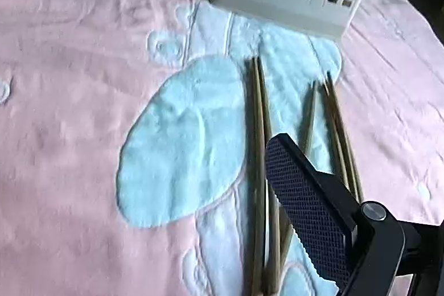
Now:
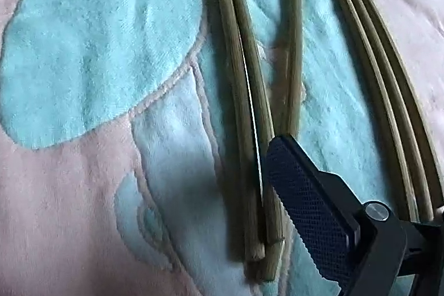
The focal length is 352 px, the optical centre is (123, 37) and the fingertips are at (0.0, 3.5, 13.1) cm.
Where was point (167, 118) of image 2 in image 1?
[216, 219]
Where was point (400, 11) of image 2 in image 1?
[379, 163]
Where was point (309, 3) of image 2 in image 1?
[314, 157]
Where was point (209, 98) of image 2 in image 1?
[241, 212]
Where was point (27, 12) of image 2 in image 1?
[135, 142]
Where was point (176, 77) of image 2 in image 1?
[224, 197]
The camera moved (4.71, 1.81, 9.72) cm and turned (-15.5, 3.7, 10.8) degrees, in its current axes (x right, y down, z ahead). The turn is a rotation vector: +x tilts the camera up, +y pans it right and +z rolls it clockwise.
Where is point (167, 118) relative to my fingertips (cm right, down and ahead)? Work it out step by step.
Same point in image 1: (216, 219)
Lens distortion: too large to triangulate
Depth ≈ 13.6 cm
Right of the camera = (x − centre x) × depth / focal length = (167 − 123) × 13.6 / 352 = 1.7 cm
Down from the camera = (y − centre y) × depth / focal length = (118 − 37) × 13.6 / 352 = 3.1 cm
Offset = (right, down, depth) − fingertips = (1.7, 3.1, 13.6) − (0.0, 3.5, 13.1) = (1.7, -0.4, 0.5) cm
Between the fingers? maybe
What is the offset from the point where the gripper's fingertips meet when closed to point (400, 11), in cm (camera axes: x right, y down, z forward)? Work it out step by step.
Same point in image 1: (379, 163)
Lens distortion: too large to triangulate
Depth ≈ 17.9 cm
Right of the camera ≈ 18.3 cm
Down from the camera ≈ -1.7 cm
Offset = (right, down, depth) − fingertips = (18.3, -1.7, 17.9) − (0.0, 3.5, 13.1) = (18.3, -5.2, 4.8) cm
Between the fingers? no
